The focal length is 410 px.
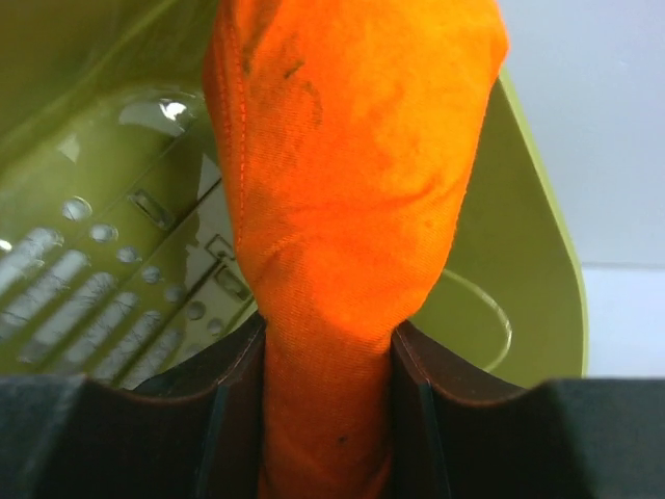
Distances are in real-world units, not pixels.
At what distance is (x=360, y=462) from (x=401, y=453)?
1.9cm

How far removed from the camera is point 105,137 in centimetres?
19.3

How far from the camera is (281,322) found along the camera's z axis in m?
0.10

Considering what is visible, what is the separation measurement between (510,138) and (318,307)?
12.2cm

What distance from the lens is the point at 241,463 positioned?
0.08 m

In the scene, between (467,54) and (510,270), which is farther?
(510,270)

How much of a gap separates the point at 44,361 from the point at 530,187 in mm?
234

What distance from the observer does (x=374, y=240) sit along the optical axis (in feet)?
0.31

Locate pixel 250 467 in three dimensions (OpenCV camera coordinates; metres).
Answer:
(-0.018, 0.047, 0.089)

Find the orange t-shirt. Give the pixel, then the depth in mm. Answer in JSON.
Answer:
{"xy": [353, 156], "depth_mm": 93}

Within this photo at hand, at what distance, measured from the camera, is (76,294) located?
19.1 cm

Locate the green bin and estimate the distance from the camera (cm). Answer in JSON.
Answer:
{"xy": [525, 218], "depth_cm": 19.6}

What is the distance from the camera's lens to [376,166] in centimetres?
9.3

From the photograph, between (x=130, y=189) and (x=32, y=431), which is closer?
(x=32, y=431)

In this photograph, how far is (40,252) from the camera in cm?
18.1

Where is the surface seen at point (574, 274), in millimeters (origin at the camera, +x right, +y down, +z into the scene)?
(123, 11, 207)

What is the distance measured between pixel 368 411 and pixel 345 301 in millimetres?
29

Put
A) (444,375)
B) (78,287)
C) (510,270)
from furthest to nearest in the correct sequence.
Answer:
(510,270) → (78,287) → (444,375)

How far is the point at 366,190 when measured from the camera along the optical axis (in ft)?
0.31
